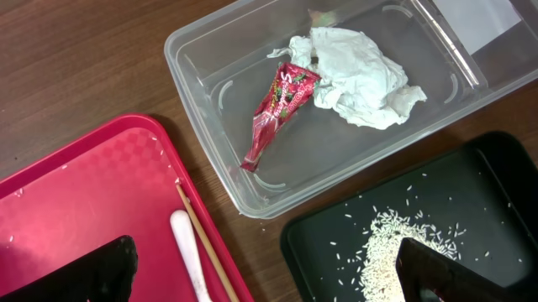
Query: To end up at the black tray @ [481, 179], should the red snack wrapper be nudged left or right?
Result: Right
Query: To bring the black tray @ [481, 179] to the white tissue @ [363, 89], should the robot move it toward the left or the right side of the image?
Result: Left
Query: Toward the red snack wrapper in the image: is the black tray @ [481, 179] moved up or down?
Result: Up
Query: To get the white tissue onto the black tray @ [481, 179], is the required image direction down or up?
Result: Down
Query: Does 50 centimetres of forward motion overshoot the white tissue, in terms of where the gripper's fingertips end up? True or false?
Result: True
